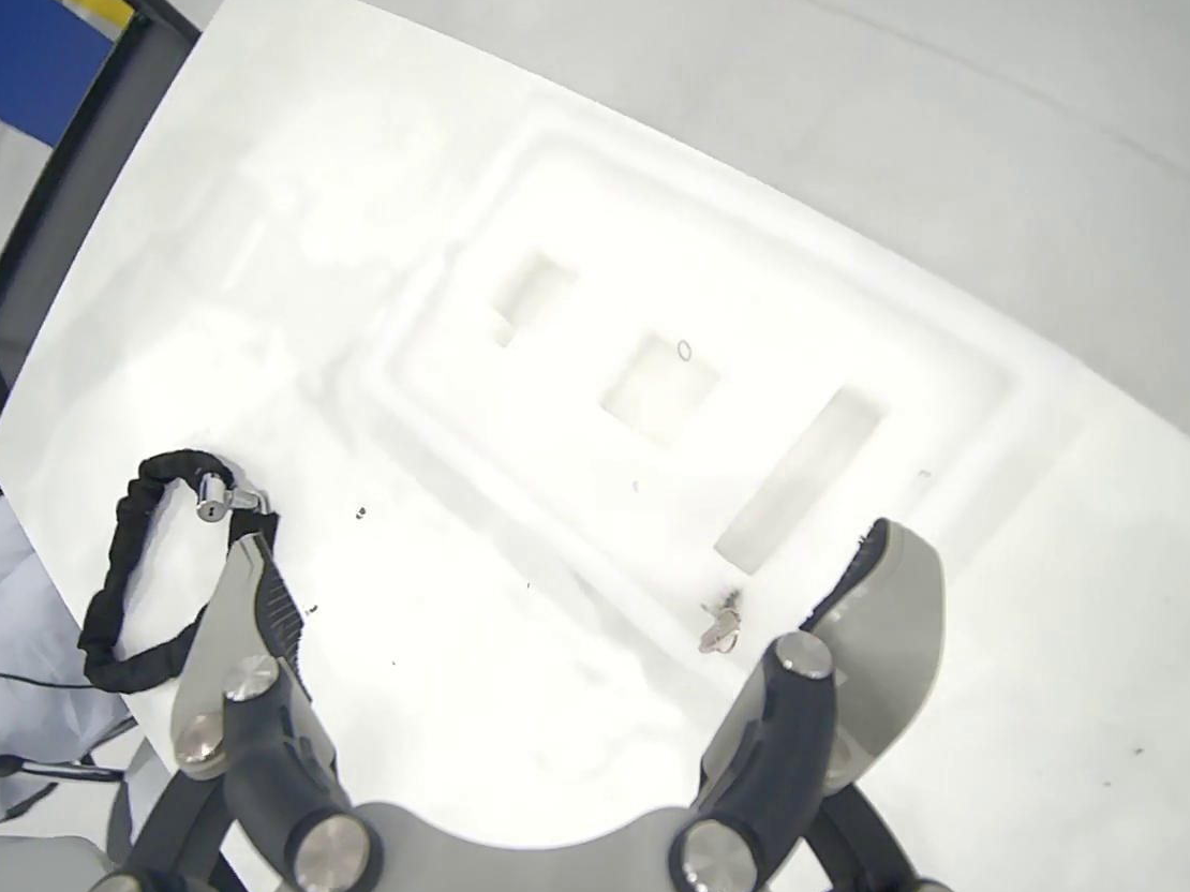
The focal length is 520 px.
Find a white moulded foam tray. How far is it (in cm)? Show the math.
Location: (630, 360)
Edge pixels: (568, 571), (807, 230)
Size in the image = √((807 − 568)² + (571 − 230)²) = 416 px
Physical size ≈ 21.6 cm
Distance = focal length × physical size / size in the image = 520 × 21.6 / 416 = 27.0 cm
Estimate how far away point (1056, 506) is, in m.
0.23
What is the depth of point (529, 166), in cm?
29.4
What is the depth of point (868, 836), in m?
0.08
